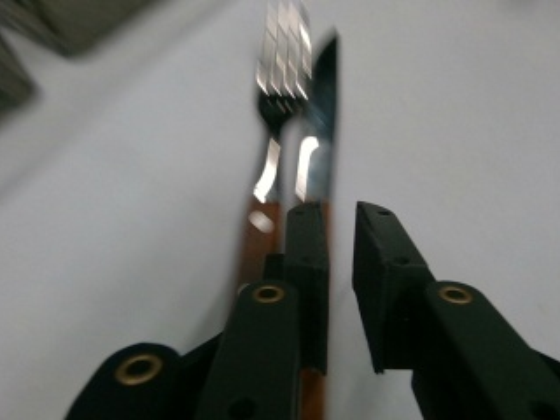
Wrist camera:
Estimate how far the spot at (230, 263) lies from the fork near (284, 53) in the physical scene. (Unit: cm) about 11.6 cm
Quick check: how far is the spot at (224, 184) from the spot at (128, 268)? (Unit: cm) about 4.8 cm
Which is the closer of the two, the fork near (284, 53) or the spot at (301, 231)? the spot at (301, 231)
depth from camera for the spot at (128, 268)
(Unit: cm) about 13.8 cm
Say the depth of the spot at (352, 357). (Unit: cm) about 12.1 cm
